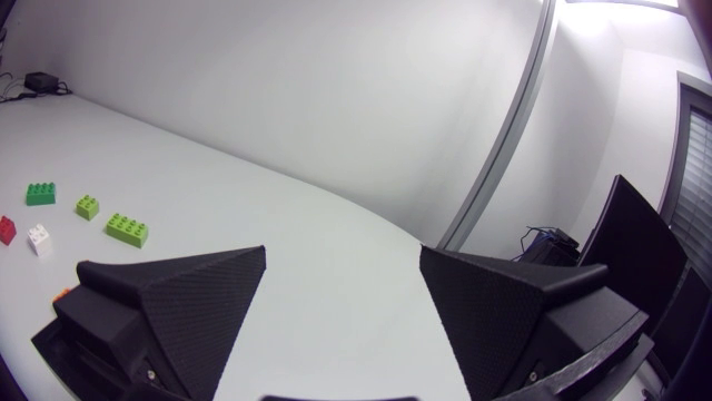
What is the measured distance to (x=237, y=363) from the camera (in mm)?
197

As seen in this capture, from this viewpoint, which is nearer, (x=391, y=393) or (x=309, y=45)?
(x=391, y=393)

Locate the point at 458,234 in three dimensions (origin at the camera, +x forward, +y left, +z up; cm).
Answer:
(68.6, -33.0, -13.8)

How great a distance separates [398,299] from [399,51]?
686 mm

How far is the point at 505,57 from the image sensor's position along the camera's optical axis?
742mm

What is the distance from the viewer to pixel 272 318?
280mm

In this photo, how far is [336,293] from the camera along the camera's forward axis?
38.0 cm

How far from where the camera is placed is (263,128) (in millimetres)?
727

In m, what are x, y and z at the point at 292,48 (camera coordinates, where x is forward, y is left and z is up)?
(0.648, 0.159, 0.404)

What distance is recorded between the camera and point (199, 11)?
1.764 feet

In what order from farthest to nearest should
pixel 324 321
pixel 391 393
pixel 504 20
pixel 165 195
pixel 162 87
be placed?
pixel 504 20
pixel 162 87
pixel 165 195
pixel 324 321
pixel 391 393

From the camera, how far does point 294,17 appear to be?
0.609m

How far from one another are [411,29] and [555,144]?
92.3 cm

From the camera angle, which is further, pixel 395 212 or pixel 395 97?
pixel 395 212

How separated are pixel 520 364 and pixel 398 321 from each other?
375 millimetres

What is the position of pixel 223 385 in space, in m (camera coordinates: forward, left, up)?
(0.165, 0.118, -0.190)

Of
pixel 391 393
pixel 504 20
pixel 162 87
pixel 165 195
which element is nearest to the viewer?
pixel 391 393

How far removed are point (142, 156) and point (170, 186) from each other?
148 millimetres

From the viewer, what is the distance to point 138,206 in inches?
12.51

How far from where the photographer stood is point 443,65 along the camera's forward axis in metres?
0.731

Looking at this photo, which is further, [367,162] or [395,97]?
[367,162]

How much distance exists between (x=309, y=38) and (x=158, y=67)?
502 mm

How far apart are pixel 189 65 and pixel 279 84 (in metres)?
0.305
